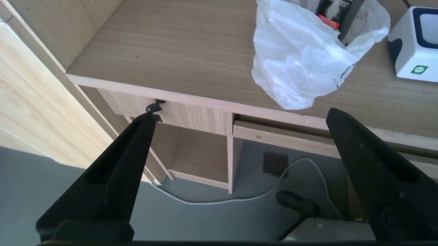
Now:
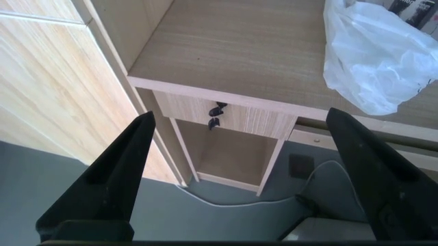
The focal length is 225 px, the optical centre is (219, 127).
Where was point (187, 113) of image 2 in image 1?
[134, 110]
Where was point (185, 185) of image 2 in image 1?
[159, 183]
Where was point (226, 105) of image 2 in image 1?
[164, 102]
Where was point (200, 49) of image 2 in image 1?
[140, 47]
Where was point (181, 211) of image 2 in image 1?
[154, 209]
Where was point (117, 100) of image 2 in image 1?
[63, 98]
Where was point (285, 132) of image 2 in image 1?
[227, 128]
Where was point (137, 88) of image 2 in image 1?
[80, 86]
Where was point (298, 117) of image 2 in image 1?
[233, 113]
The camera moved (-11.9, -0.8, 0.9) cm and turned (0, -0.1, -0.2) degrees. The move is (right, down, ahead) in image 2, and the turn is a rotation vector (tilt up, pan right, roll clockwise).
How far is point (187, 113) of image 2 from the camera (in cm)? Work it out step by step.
In image 1: (134, 110)
Lens distortion: small
Without the rotation = (134, 110) rotated by (0, 0.1, 0.2) degrees = (135, 110)
Shift in x = 135 − 187 = -52 px
Pixels from centre = 135 − 219 = -84 px
Depth = (focal length × move right − pixels from centre × move ahead) / shift = (225 × (-11.9) − (-84) × 0.9) / (-52) = (-2677.5 − (-75.6)) / (-52) = -2601.9 / (-52) = 50.0 cm
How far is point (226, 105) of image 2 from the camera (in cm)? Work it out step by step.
In image 1: (164, 102)
Lens distortion: small
Without the rotation = (164, 102) rotated by (0, 0.1, 0.2) degrees = (165, 102)
Shift in x = 165 − 226 = -61 px
Pixels from centre = 165 − 219 = -54 px
Depth = (focal length × move right − pixels from centre × move ahead) / shift = (225 × (-11.9) − (-54) × 0.9) / (-61) = (-2677.5 − (-48.6)) / (-61) = -2628.9 / (-61) = 43.1 cm
